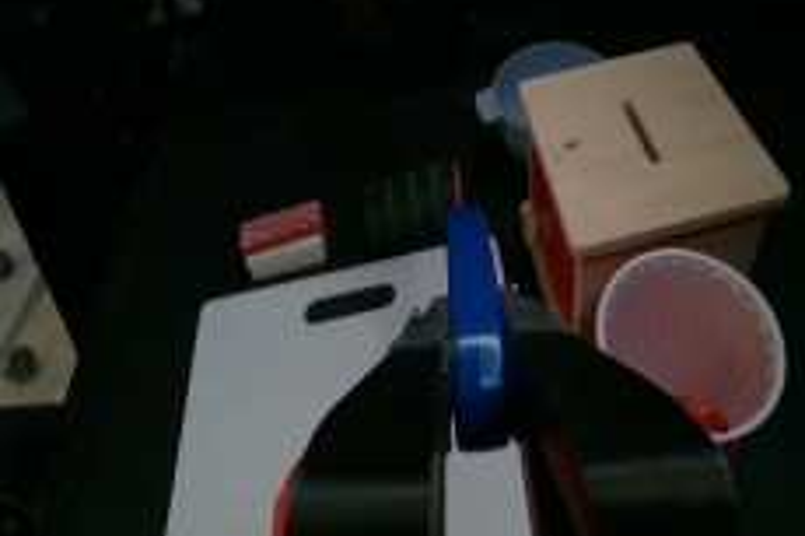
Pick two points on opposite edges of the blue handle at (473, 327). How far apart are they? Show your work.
Real size ≈ 1.2 cm
Opposite edges: (449, 328), (505, 326)
Size in the image = √((505 − 449)² + (328 − 326)²) = 56 px
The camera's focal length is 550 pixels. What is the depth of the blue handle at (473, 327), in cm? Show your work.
Distance from the camera = focal length × real size / size in the image = 550 × 1.2 / 56 = 11.8 cm
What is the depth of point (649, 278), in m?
0.344
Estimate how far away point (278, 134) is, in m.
0.652
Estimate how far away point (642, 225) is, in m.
0.356
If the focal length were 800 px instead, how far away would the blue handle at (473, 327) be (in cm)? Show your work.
Distance from the camera = focal length × real size / size in the image = 800 × 1.2 / 56 = 17.1 cm
